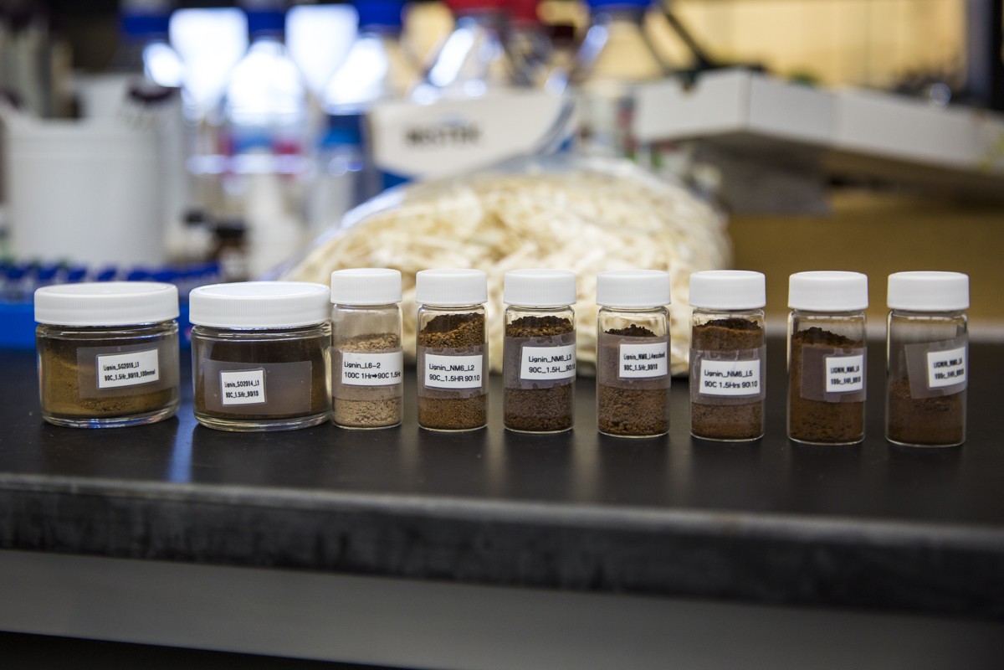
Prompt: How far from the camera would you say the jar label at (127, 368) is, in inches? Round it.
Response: Estimated at 22 in.

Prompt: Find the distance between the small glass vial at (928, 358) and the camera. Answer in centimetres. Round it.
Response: That's 52 cm.

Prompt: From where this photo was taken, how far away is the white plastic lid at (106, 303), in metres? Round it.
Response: The camera is 0.54 m from the white plastic lid at (106, 303).

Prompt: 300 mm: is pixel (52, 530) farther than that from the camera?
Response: yes

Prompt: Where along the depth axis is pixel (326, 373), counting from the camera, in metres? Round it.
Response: That's 0.56 m.

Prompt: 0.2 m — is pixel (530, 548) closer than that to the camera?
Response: no

